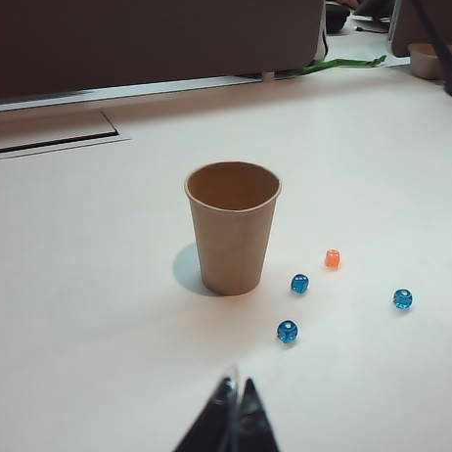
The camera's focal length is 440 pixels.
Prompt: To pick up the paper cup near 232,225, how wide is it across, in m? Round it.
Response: About 0.06 m, judging by the image.

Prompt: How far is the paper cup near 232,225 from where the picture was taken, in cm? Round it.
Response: Maybe 32 cm.

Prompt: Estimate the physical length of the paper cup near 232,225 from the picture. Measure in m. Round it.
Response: Roughly 0.11 m at its longest.

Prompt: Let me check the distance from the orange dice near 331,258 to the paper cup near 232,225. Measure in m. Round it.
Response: Somewhere around 0.13 m.

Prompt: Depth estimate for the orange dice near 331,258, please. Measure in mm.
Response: Approximately 410 mm.

